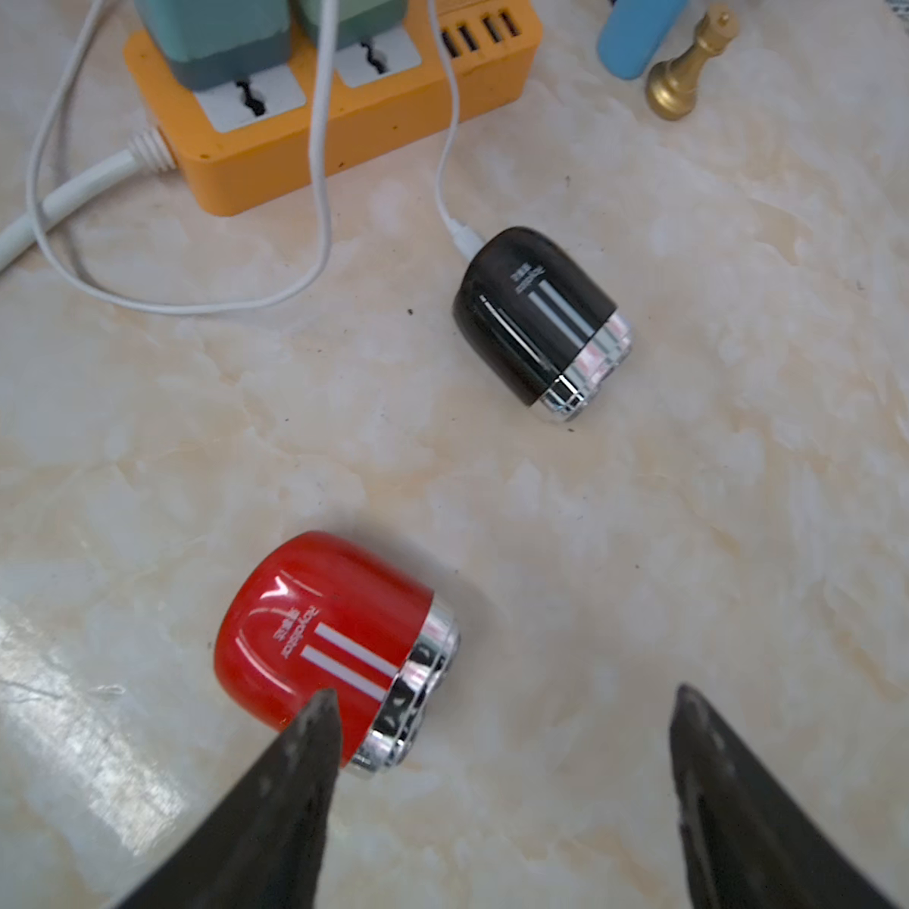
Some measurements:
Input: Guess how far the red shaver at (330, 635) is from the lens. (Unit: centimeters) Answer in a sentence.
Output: The red shaver at (330, 635) has a depth from the camera of 15.4 centimeters.
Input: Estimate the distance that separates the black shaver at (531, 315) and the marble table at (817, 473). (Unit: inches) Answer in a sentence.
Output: As the crow flies, the black shaver at (531, 315) to the marble table at (817, 473) is 7.1 inches.
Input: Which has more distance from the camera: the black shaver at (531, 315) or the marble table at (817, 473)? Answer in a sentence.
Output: Of the marble table at (817, 473) and the black shaver at (531, 315), the more remote from the camera is the marble table.
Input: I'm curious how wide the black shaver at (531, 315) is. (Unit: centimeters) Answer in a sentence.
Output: A gripper closing on the black shaver at (531, 315) needs an opening of about 6.7 centimeters.
